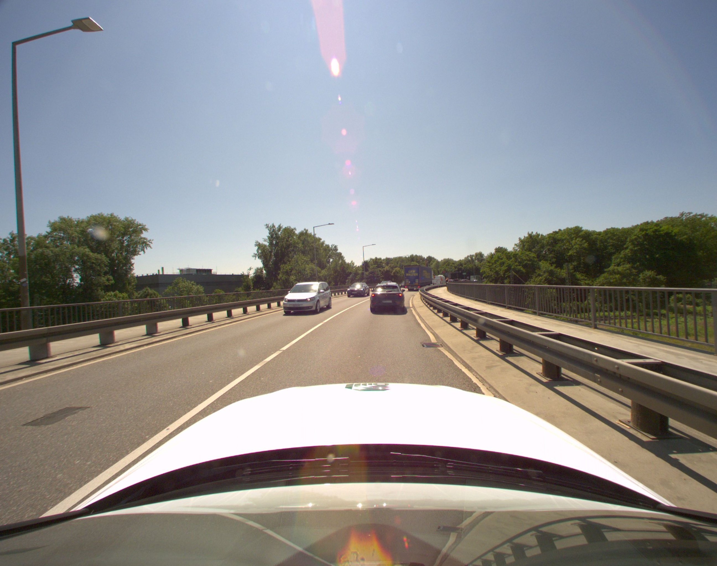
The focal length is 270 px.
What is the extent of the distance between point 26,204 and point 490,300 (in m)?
17.1

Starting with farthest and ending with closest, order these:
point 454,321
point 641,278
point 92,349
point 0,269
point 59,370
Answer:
point 0,269 → point 641,278 → point 454,321 → point 92,349 → point 59,370

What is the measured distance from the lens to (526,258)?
79.0 metres

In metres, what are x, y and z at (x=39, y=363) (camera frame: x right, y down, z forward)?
(-6.29, 1.57, 5.21)

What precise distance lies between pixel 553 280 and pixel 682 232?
34.2 metres

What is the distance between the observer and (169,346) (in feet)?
22.2

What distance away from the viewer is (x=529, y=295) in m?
9.32

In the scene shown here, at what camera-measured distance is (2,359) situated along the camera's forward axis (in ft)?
18.5

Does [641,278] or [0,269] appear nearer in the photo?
[641,278]

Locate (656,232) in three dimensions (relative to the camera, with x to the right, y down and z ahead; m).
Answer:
(74.19, -12.20, 68.04)

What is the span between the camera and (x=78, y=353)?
5.95 m

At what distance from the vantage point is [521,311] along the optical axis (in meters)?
9.97

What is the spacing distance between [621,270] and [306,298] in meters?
75.7

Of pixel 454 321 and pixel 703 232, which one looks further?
pixel 703 232

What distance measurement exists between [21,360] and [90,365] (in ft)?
5.58

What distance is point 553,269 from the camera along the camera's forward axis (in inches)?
2884

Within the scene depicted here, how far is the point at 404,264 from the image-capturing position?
42.5 metres

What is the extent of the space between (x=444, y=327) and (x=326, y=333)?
3.55 meters

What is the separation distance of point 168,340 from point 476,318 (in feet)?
26.9

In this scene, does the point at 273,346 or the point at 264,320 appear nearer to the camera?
the point at 273,346

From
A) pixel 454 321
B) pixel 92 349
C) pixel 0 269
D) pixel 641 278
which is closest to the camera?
pixel 92 349

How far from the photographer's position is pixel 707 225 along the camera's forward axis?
7089 cm

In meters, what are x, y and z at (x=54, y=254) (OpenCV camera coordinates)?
(-77.73, -6.66, 67.52)
